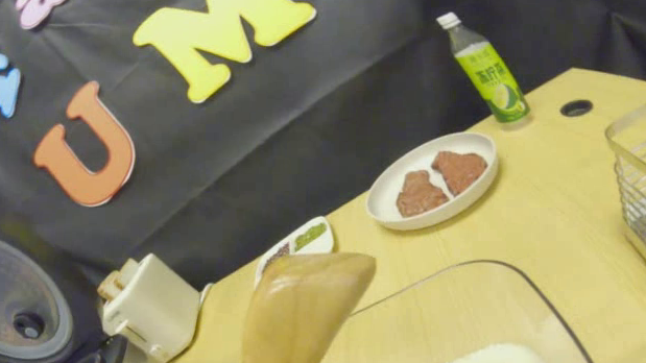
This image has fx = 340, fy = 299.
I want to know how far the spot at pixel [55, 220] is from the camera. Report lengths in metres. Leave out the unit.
0.801

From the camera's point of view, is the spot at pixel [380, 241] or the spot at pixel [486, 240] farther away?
spot at pixel [380, 241]

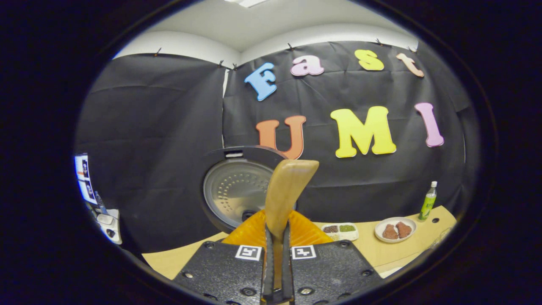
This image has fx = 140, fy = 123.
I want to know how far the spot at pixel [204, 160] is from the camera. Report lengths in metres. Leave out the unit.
0.245

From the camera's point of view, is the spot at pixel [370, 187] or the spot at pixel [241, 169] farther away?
spot at pixel [370, 187]

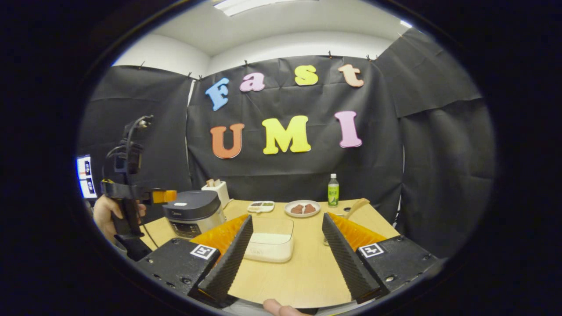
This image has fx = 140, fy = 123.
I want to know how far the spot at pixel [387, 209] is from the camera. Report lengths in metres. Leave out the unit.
0.875

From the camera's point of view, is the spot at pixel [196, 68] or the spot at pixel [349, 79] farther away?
spot at pixel [196, 68]

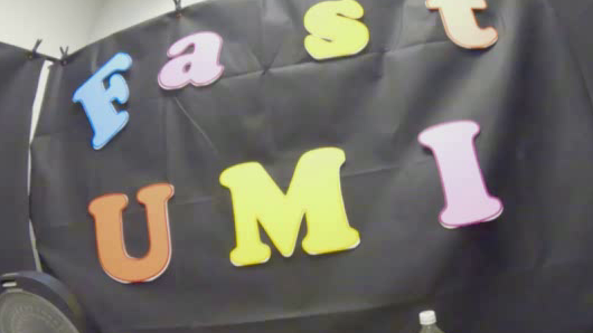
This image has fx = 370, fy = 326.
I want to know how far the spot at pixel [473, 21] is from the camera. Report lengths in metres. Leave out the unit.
0.983

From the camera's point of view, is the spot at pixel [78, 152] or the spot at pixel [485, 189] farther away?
spot at pixel [78, 152]

